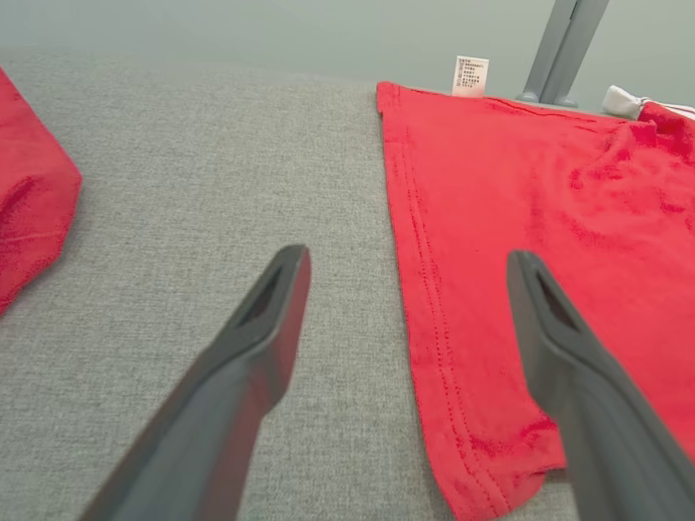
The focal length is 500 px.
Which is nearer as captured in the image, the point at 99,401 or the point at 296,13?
the point at 99,401

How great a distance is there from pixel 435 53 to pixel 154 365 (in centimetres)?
58.9

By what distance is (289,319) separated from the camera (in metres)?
0.090

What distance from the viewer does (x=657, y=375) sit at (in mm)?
198

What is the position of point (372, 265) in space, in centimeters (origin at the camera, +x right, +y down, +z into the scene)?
(1.2, 0.2, 23.2)

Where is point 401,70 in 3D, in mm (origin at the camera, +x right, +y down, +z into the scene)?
(75, -263, 664)

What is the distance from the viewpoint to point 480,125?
1.097ft

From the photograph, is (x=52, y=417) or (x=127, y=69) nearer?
(x=52, y=417)

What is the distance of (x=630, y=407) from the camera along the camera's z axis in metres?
0.066

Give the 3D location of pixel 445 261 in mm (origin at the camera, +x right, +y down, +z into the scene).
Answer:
(47, 0, 234)

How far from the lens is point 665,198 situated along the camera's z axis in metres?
0.281

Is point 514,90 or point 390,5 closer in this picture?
point 390,5

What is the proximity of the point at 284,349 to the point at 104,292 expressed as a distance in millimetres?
150

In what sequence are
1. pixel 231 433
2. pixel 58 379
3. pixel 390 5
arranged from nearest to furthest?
1. pixel 231 433
2. pixel 58 379
3. pixel 390 5

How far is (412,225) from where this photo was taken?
250mm

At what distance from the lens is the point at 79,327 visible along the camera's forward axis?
0.198 meters

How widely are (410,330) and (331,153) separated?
0.431ft

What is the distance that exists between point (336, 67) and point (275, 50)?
8.2 cm

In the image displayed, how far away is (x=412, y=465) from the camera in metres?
0.175

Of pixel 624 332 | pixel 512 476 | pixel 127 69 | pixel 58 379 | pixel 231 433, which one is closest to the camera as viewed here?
pixel 231 433

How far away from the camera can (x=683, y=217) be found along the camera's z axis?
0.275 meters

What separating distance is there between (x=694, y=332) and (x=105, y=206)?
28.2 cm

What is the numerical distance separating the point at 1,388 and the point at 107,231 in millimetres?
78
